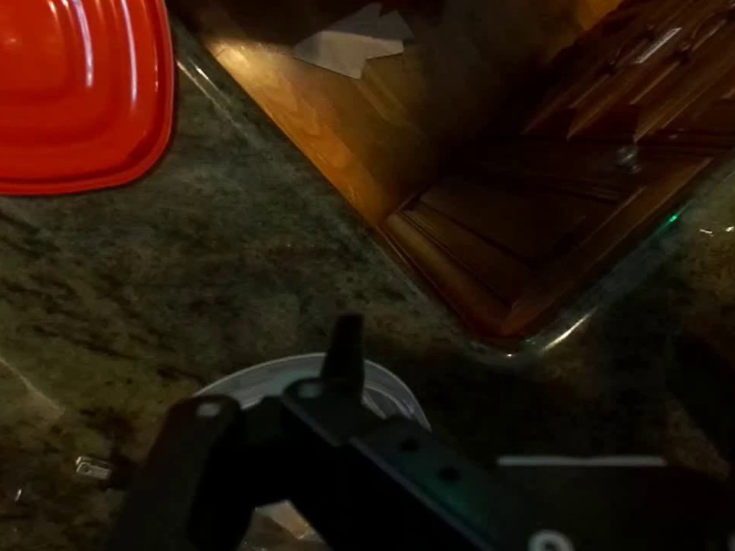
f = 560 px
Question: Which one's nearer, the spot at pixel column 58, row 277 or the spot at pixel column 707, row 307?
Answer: the spot at pixel column 58, row 277

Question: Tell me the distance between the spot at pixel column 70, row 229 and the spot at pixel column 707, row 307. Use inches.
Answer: 17.3 in

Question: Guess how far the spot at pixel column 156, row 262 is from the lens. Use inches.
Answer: 14.0 in

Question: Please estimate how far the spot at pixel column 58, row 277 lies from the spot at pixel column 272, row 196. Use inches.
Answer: 5.3 in

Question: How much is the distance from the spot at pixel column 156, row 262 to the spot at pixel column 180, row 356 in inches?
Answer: 2.5 in

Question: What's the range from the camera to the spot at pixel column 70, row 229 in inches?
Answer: 13.6 in

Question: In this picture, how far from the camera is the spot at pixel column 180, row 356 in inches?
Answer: 14.7 in

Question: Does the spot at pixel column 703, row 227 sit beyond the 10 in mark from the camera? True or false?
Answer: true

